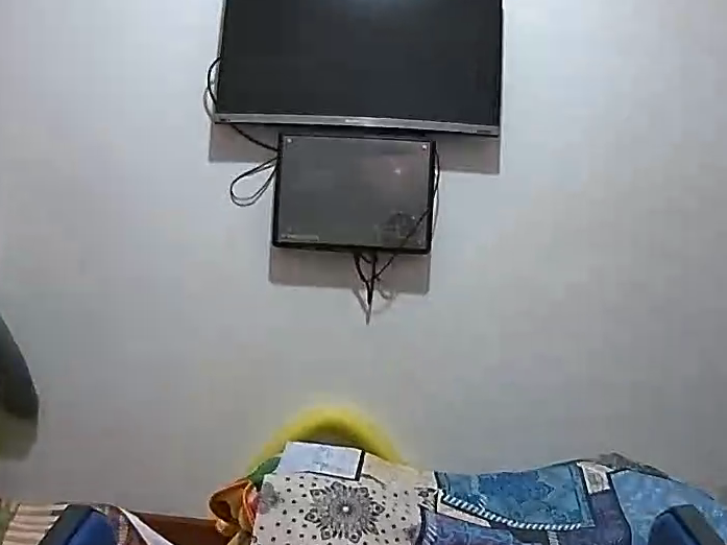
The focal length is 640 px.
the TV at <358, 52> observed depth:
152.3cm
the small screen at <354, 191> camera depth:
155.8cm
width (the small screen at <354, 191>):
39.1cm
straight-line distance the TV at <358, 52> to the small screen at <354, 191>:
36.3cm
